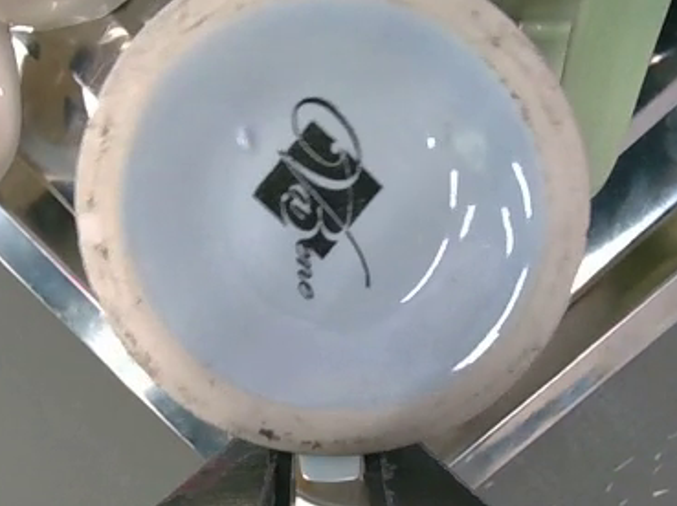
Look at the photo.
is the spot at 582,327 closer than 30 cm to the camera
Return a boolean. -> True
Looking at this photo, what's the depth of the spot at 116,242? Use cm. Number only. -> 9.1
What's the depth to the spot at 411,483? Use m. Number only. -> 0.089
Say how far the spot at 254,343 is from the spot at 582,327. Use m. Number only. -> 0.120
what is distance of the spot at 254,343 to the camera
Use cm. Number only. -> 9.6
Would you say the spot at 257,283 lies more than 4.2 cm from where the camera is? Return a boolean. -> True
